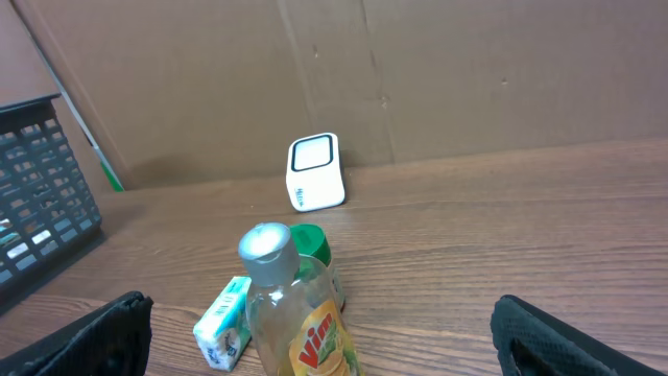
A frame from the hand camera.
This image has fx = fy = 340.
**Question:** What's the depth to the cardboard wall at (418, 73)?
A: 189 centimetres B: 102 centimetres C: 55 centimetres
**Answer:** C

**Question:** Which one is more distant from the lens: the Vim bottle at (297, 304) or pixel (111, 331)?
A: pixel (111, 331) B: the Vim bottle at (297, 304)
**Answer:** B

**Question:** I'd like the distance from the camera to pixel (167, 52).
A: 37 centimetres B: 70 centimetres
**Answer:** B

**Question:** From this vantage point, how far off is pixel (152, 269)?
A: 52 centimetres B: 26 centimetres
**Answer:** A

